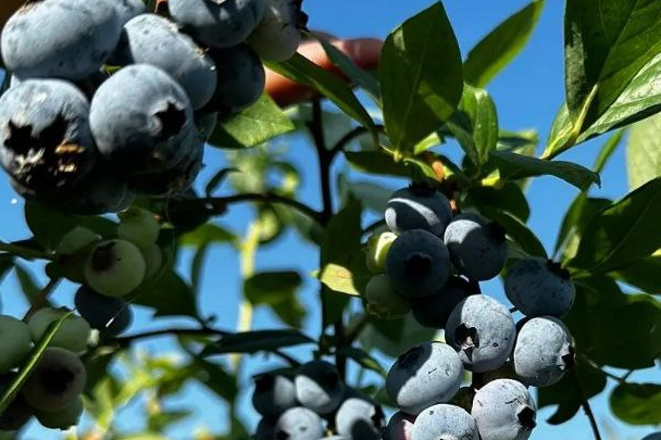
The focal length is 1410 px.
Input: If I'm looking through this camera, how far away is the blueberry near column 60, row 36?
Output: 20.8 centimetres
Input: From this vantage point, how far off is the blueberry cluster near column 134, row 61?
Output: 21.6 centimetres
